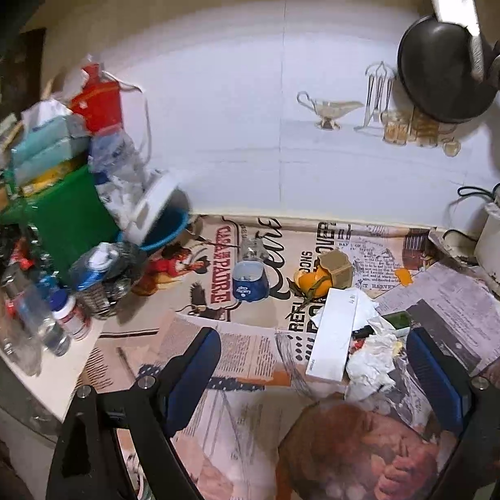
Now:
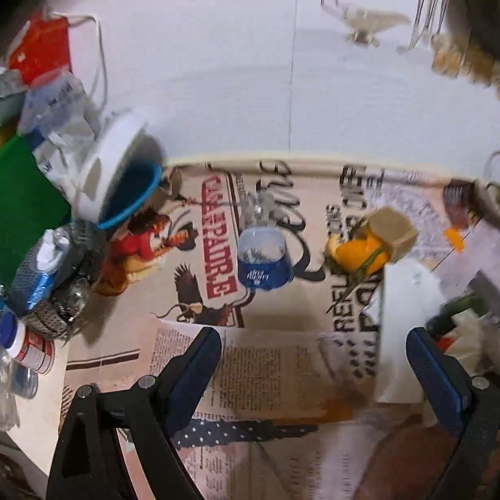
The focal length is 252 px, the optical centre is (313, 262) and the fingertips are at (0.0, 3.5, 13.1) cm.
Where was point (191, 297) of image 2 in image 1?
[200, 301]
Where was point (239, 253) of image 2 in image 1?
[234, 276]
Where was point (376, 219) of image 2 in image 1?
[326, 257]
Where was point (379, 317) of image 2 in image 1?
[319, 323]
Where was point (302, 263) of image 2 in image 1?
[277, 287]
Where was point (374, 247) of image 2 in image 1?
[320, 276]
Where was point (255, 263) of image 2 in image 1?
[240, 281]
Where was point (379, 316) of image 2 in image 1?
[319, 322]
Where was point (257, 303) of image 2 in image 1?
[241, 308]
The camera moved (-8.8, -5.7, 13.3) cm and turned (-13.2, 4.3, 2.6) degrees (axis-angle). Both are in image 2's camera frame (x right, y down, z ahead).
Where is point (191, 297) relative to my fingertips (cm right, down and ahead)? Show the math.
Same point in image 1: (200, 301)
Lens distortion: noticeable, but triangulation still works here
Without the rotation = (200, 301) rotated by (13.2, -4.3, -2.6) degrees = (179, 249)
Parallax in y = 249 - 297 = -48 px
Pixels from centre = 249 - 262 = -13 px
Depth = (focal length * move down - pixels from centre * move ahead) / parallax = (252 * (-5.7) - (-13) * 13.3) / (-48) = (-1436.4 - (-172.9)) / (-48) = -1263.5 / (-48) = 26.3 cm
Right of the camera: about -14.0 cm
Down from the camera: about 4.0 cm
Offset = (right, down, depth) - fingertips = (-14.0, 4.0, 26.3) - (0.0, 3.5, 13.1) = (-14.0, 0.5, 13.2) cm
Between the fingers? no
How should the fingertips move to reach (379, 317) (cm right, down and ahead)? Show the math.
Same point in image 1: (319, 323)
Lens distortion: small
Without the rotation = (319, 323) rotated by (13.2, -4.3, -2.6) degrees = (301, 264)
Parallax in x = 301 - 379 = -78 px
Pixels from centre = 301 - 313 = -12 px
Depth = (focal length * move right - pixels from centre * move ahead) / parallax = (252 * (-8.8) - (-12) * 13.3) / (-78) = (-2217.6 - (-159.6)) / (-78) = -2058 / (-78) = 26.4 cm
Right of the camera: about 7.2 cm
Down from the camera: about 6.0 cm
Offset = (right, down, depth) - fingertips = (7.2, 6.0, 26.4) - (0.0, 3.5, 13.1) = (7.2, 2.5, 13.3) cm
Between the fingers? no
